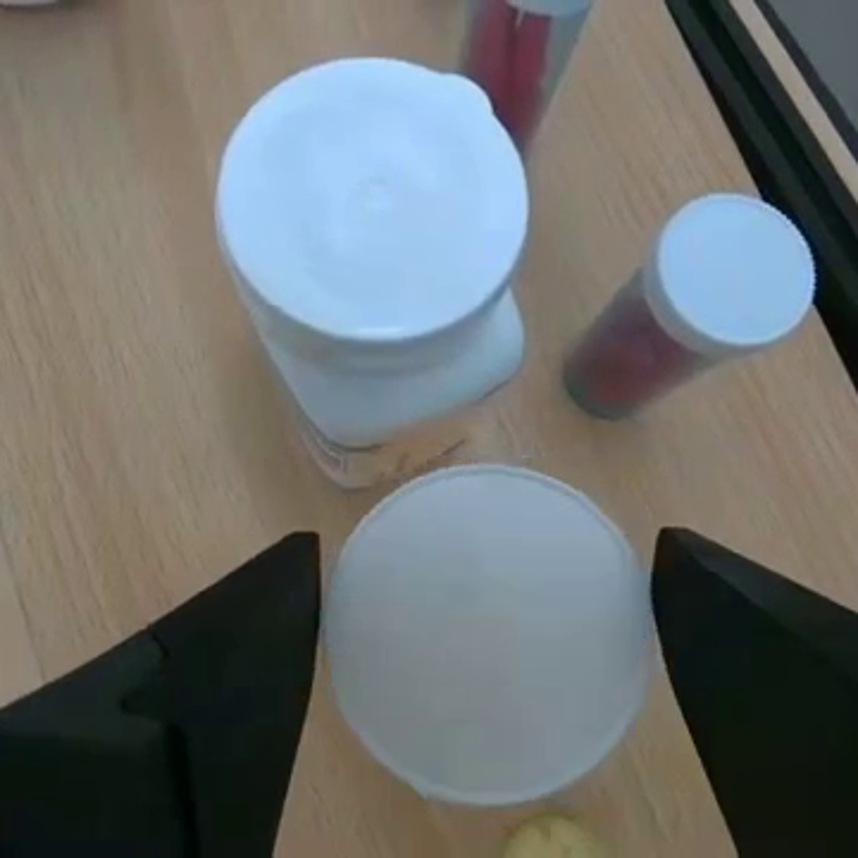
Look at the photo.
[request] Exchanging the wide white bottle near (370, 203) with the small red-bodied bottle near (730, 272), does the small red-bodied bottle near (730, 272) travel toward the image's right or left side?
[reply] left
[request] Counting items across the picture from one side, which side, right or left, should you count from for the small red-bodied bottle near (730, 272) to be counted after the wide white bottle near (370, 203)?
[reply] left
